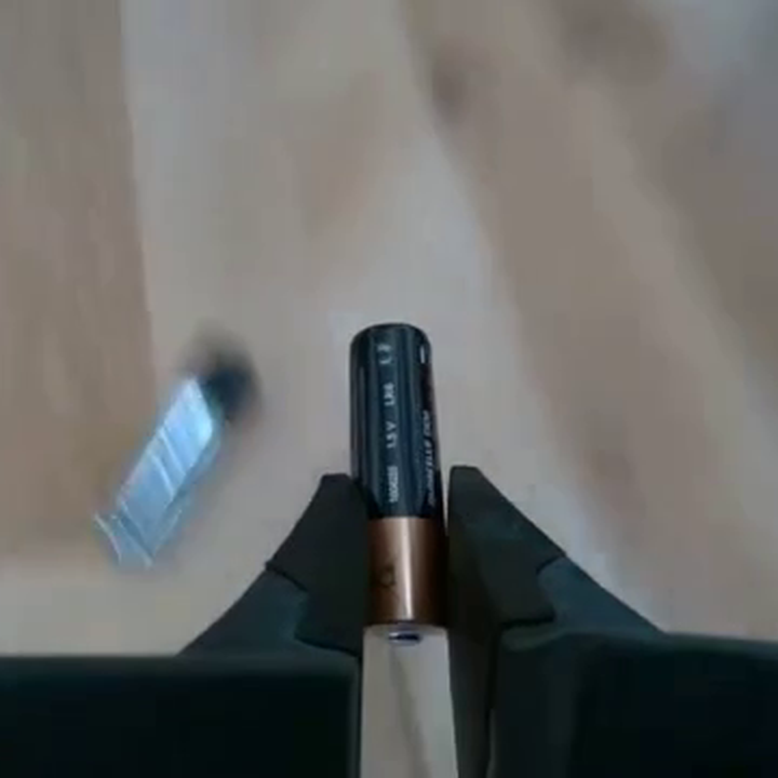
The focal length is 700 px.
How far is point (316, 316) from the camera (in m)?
0.17
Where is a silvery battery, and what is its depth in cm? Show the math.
Pixel: (169, 459)
Edge pixels: (117, 559), (240, 351)
Apparent size = √((240 − 117)² + (559 − 351)²) = 242 px
Physical size ≈ 5.5 cm
Distance from the camera = focal length × physical size ÷ apparent size = 700 × 5.5 ÷ 242 = 15.9 cm
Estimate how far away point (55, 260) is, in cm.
18.6
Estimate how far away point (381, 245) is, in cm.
17.9
